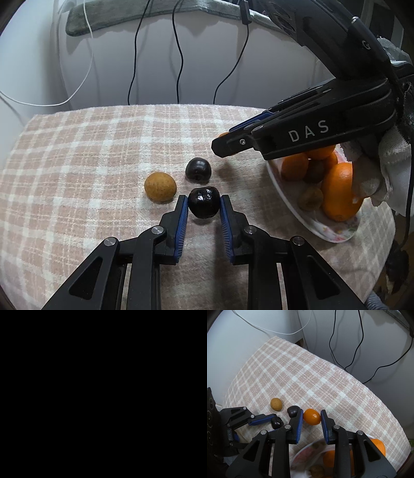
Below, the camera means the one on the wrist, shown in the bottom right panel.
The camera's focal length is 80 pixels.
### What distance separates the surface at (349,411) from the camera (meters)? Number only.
0.137

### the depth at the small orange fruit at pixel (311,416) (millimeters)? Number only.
116

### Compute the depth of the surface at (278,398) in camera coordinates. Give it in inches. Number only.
6.5

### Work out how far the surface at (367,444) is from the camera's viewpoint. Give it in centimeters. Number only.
4.7

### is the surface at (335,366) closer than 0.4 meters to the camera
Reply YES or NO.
YES

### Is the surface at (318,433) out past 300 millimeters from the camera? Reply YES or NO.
NO

